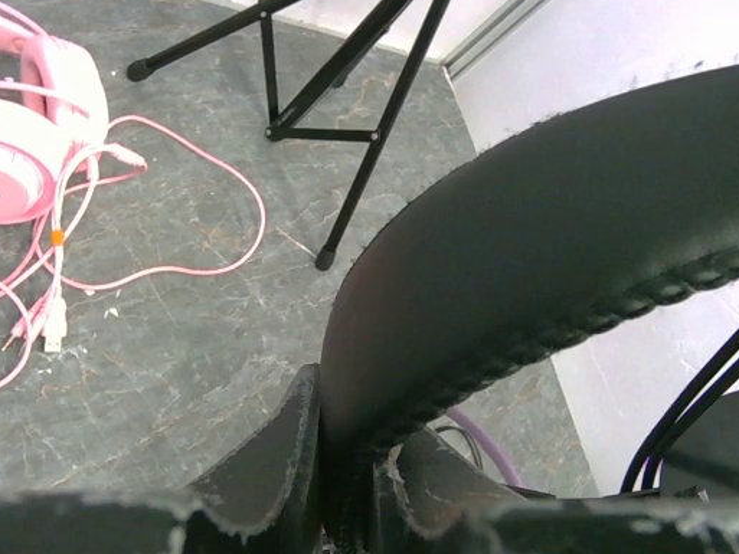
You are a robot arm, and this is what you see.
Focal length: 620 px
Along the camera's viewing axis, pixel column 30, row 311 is 45.8 centimetres out.
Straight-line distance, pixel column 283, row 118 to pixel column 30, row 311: 32.6 centimetres.
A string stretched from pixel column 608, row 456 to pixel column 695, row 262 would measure 86.1 centimetres.
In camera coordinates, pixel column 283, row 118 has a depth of 66.5 centimetres.
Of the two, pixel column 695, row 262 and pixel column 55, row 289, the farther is pixel column 55, row 289.
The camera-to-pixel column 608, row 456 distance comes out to 83.8 centimetres.
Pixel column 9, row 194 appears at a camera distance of 43.7 centimetres.
